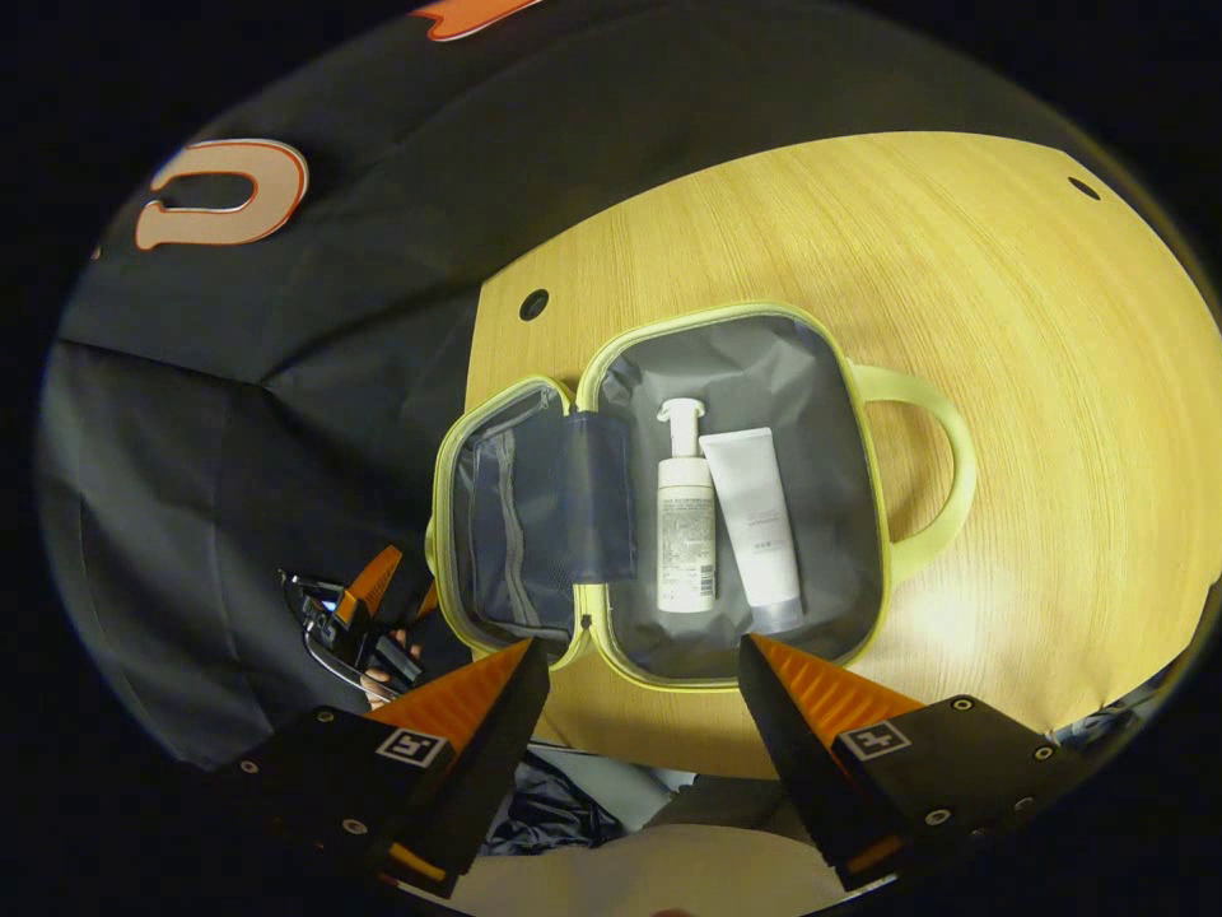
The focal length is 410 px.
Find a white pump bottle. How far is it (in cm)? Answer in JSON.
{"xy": [686, 535], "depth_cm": 29.9}
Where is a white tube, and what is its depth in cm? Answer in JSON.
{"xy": [763, 516], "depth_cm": 28.0}
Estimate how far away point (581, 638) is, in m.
0.294
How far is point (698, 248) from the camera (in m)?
0.389
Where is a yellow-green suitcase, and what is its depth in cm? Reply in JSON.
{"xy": [709, 324], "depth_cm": 30.0}
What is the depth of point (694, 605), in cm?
28.6
